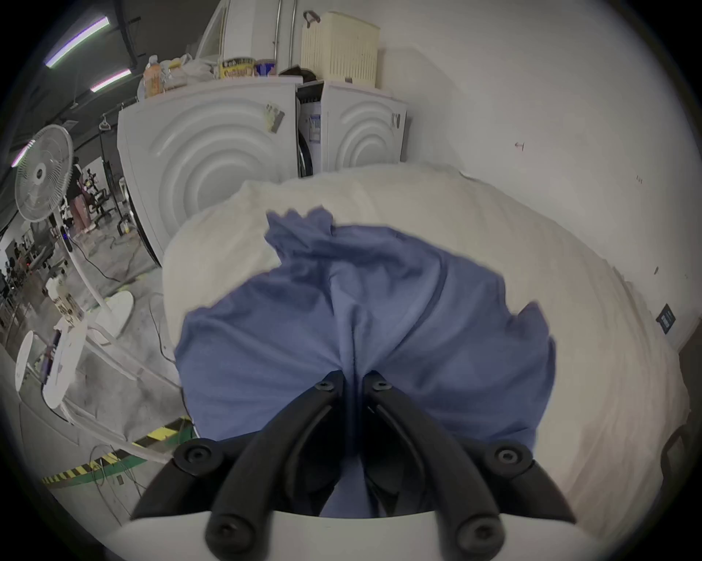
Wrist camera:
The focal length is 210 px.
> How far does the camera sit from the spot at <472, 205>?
Its depth is about 479 millimeters.
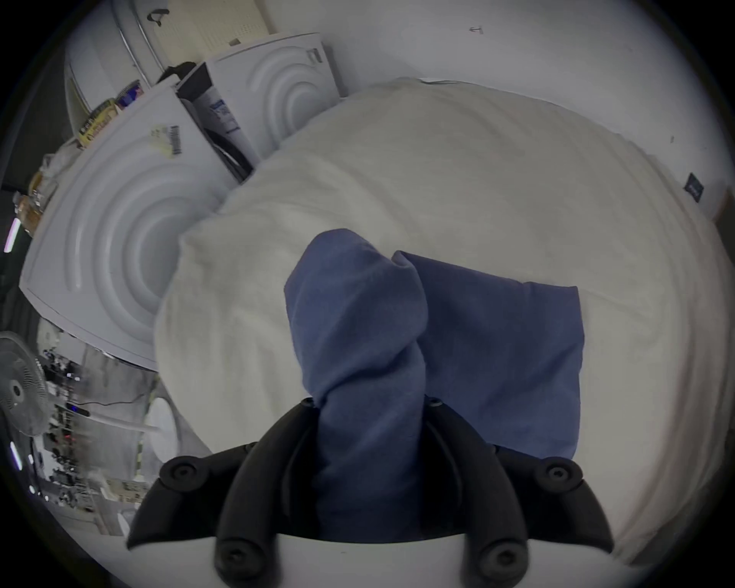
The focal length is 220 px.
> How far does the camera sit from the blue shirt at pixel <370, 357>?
Its depth is about 85 millimeters.
